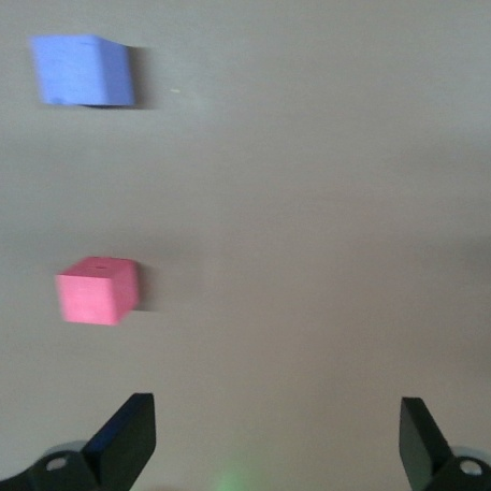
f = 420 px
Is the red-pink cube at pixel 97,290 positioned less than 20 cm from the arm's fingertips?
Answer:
no
